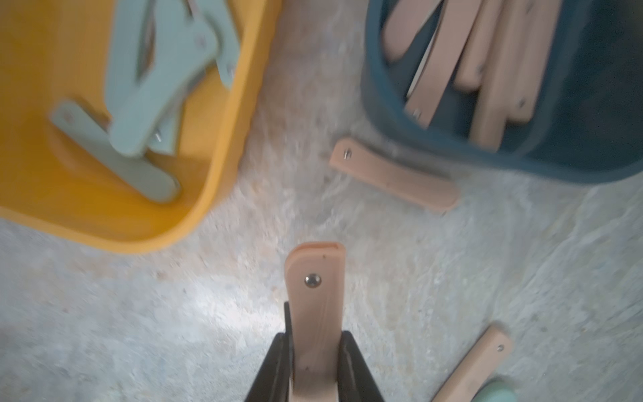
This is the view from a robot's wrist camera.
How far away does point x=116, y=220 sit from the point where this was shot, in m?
About 0.140 meters.
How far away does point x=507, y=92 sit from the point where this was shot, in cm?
15.5 centimeters, roughly.
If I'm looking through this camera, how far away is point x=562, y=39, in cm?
Somewhere near 16.0 centimeters.
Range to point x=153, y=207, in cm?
Close to 16.8 centimeters.
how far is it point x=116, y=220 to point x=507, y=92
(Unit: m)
Around 0.269 meters, point to point.
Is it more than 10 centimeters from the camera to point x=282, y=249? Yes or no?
yes
